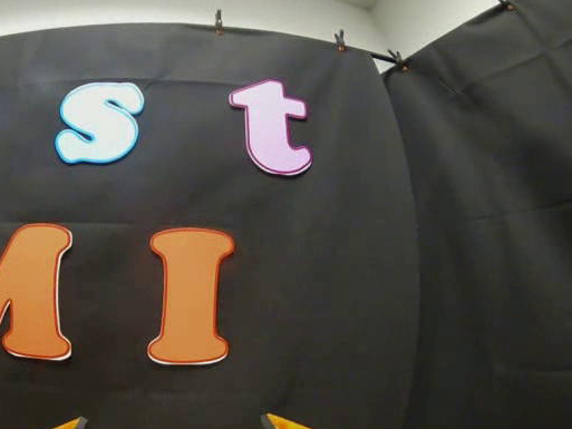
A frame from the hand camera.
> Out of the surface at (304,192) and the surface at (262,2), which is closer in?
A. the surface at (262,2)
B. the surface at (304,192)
B. the surface at (304,192)
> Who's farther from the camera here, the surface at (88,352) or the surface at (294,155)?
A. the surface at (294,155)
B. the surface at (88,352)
A. the surface at (294,155)
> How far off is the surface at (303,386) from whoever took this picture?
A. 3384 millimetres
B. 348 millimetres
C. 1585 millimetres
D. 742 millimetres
D. 742 millimetres
